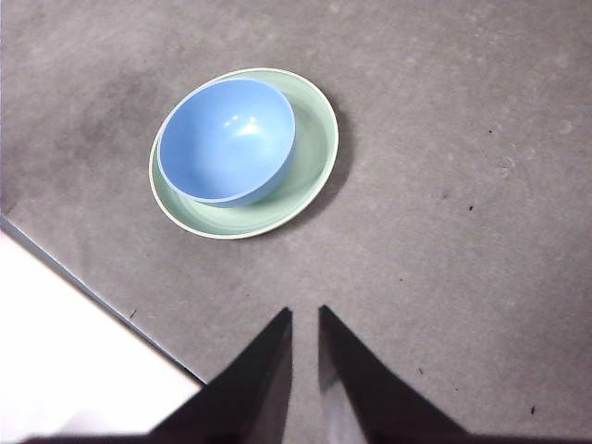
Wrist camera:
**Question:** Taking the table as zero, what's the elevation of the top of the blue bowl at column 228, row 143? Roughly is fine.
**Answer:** about 0.06 m

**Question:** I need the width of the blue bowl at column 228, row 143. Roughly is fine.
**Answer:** about 0.13 m

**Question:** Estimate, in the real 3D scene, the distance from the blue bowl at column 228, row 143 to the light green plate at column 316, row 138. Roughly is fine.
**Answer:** about 0.09 m

